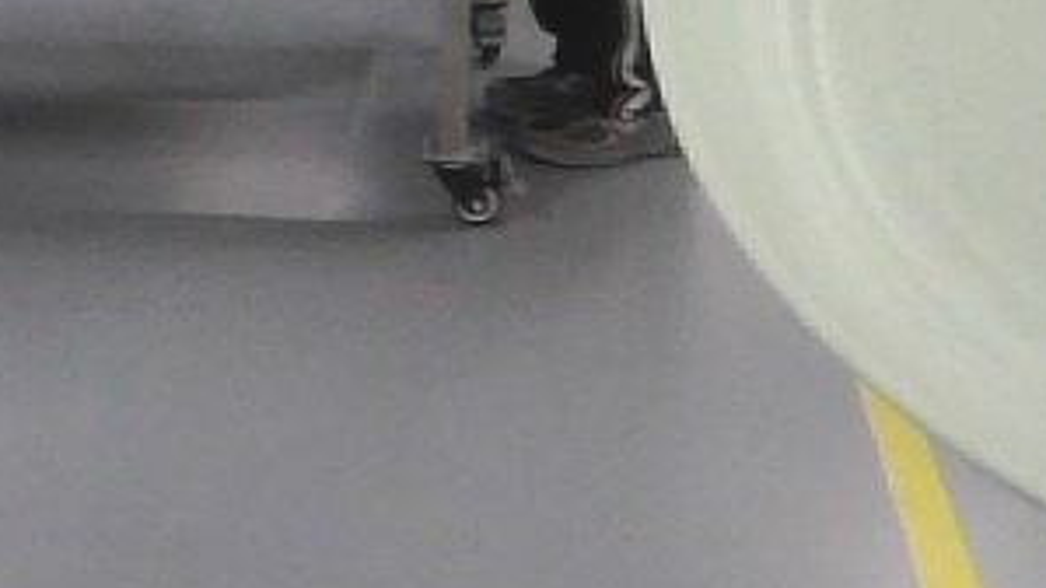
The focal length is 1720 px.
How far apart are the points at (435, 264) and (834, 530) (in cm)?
73.4
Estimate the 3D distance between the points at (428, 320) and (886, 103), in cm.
189.3
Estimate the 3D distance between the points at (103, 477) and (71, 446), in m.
0.062
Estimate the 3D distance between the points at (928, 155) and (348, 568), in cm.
144.4
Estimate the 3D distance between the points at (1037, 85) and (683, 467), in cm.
157.0
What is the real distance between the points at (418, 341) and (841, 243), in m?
1.862
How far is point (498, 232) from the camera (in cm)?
238.1
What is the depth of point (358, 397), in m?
1.968
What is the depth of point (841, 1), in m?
0.273
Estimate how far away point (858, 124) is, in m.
0.260
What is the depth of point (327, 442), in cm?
188.6
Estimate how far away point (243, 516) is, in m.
1.761
